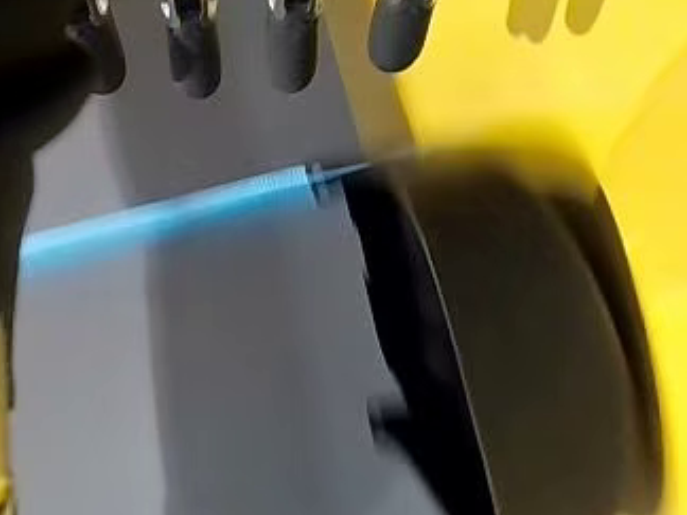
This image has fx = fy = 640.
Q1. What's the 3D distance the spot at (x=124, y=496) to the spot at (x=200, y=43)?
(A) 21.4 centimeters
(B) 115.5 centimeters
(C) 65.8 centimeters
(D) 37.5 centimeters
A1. C

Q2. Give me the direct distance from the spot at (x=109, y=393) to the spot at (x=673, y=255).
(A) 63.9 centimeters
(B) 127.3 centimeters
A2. A

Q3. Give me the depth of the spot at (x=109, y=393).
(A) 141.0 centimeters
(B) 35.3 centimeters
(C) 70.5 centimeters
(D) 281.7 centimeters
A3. C

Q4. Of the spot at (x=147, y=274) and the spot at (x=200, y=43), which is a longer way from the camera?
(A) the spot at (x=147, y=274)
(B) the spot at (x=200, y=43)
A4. A

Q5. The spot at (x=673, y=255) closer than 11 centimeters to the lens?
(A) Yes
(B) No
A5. B

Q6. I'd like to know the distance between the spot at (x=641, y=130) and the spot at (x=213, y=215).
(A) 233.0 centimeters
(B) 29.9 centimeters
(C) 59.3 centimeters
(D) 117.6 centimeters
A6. C

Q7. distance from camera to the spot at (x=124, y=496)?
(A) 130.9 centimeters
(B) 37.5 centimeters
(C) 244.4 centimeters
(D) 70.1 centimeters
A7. D

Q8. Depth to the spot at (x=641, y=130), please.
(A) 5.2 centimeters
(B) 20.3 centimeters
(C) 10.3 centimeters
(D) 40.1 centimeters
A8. B

